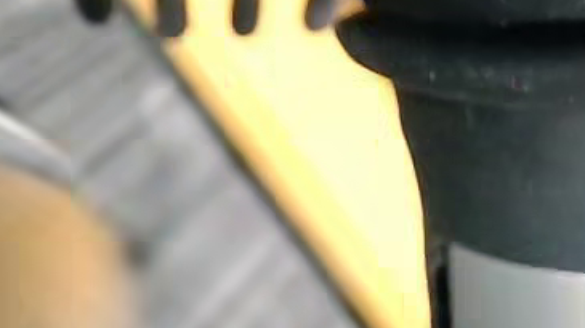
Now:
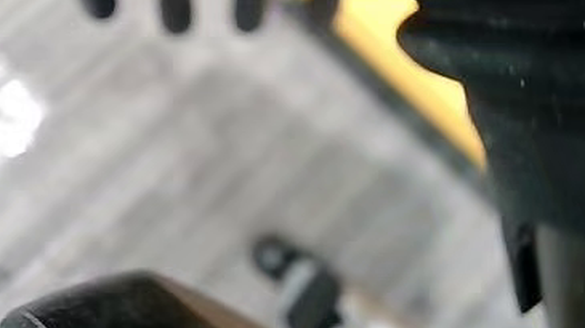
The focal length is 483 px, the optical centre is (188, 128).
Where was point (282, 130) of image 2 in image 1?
out of view
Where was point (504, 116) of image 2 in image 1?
on the gripper
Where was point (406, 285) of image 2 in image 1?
[29, 95]
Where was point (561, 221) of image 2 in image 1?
on the gripper
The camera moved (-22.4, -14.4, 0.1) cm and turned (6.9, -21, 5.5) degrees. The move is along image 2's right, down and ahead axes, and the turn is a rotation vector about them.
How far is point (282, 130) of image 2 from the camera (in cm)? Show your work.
Match in image 1: out of view, so can't triangulate
Estimated depth: about 61.1 cm
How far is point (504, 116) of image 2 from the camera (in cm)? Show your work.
Match in image 1: it moves with the camera, so can't triangulate
Estimated depth: about 6.7 cm
